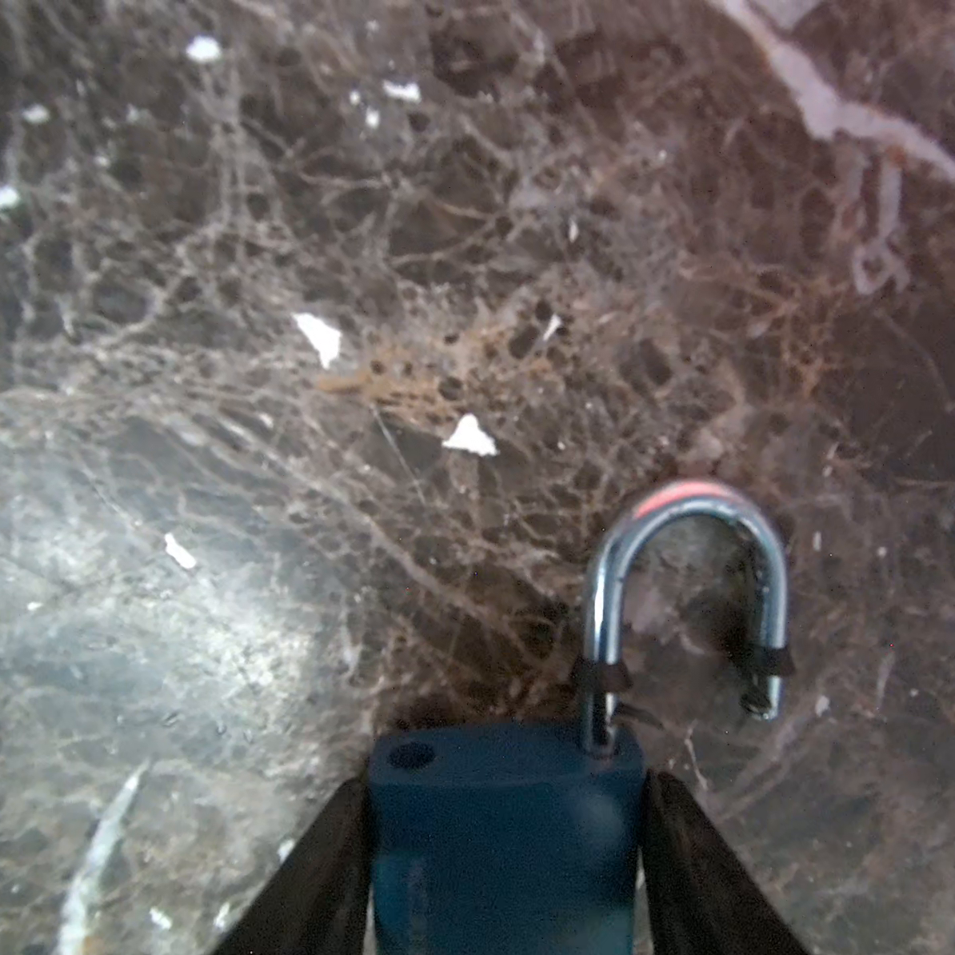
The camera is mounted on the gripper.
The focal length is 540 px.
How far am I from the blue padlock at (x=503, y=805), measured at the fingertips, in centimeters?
1.6 cm
